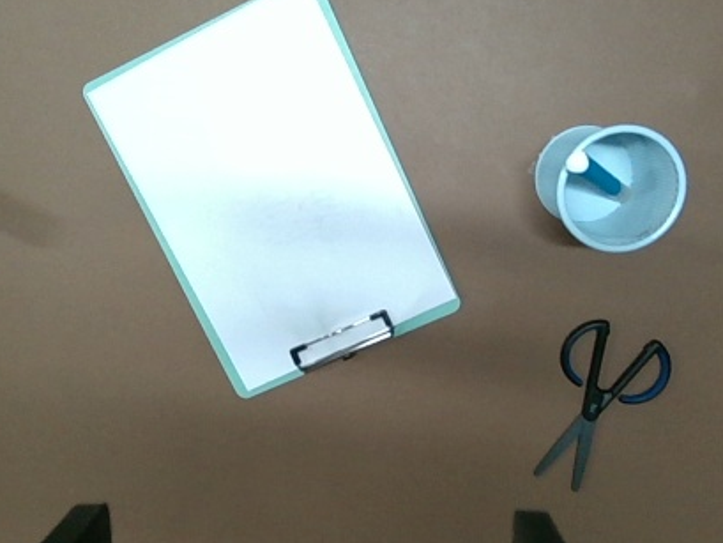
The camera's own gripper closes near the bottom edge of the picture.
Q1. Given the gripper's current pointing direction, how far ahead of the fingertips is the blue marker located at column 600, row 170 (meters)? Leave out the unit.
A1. 0.339

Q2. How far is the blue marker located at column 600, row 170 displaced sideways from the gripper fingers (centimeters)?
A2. right by 18.4

